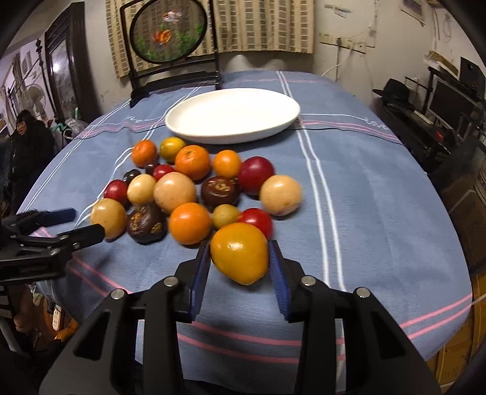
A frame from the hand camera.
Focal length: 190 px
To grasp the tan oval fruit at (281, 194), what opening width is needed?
41 mm.

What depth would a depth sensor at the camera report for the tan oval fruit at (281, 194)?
167 mm.

